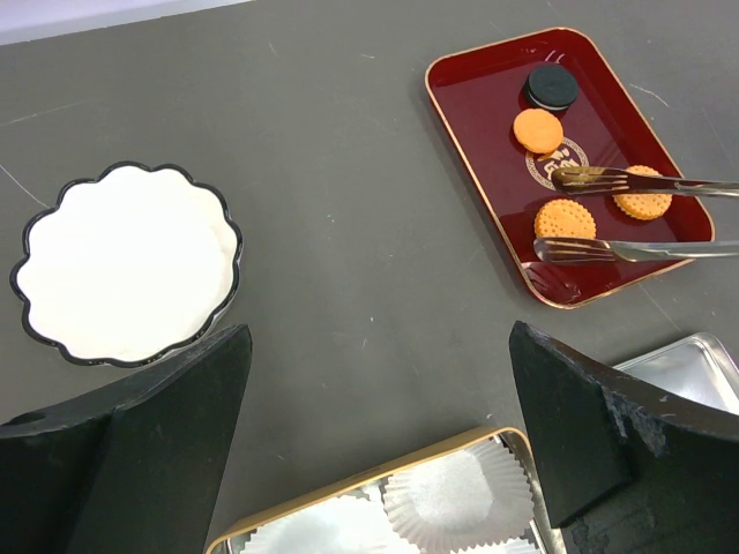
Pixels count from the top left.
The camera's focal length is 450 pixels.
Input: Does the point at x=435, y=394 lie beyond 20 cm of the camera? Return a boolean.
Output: true
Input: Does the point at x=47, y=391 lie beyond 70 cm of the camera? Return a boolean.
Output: false
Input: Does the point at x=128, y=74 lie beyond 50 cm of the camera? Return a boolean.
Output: false
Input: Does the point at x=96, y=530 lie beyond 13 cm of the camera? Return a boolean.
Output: false
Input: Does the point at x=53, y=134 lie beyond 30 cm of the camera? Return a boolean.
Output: true
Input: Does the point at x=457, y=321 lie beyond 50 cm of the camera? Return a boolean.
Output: false
